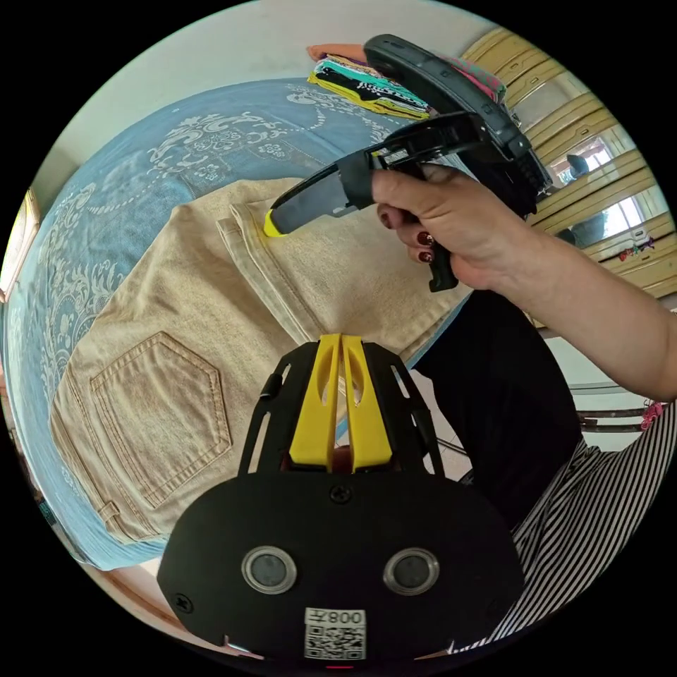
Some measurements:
Does the gap between the lens and the surface at (194, 296) exceed 50 cm? True or false?
Answer:
false
How far away does the surface at (286, 303) sit from the point where this was shot? (in centimetres) Number only.
Answer:
24.6
Tell me the distance from the viewpoint to the surface at (208, 223). (in centimetres) Number only.
Answer:
21.9
Estimate depth: the surface at (357, 266). (in centimetres) Number only.
Answer:
28.4
